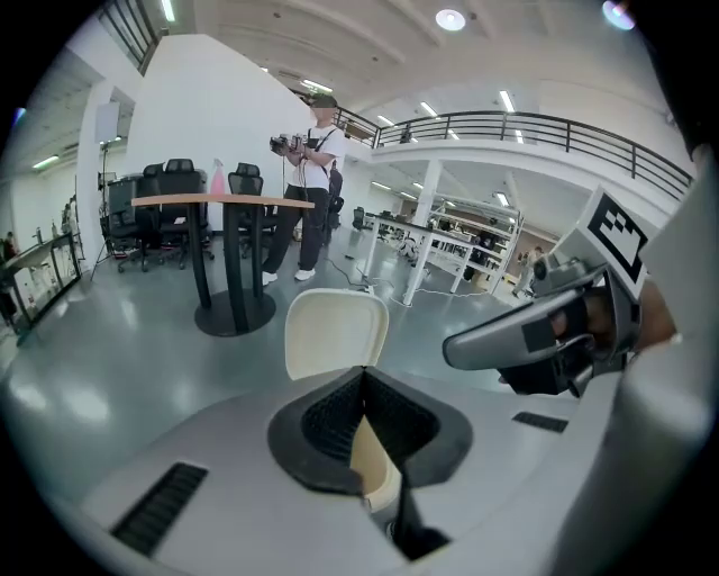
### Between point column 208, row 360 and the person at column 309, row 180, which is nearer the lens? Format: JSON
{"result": "point column 208, row 360"}

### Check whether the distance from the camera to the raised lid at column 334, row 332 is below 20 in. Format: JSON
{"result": true}

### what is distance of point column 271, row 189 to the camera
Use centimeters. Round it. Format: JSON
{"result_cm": 239}

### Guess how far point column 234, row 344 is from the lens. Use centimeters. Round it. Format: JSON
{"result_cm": 77}

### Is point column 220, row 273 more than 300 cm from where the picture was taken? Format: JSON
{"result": false}

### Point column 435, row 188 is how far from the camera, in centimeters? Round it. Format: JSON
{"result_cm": 326}

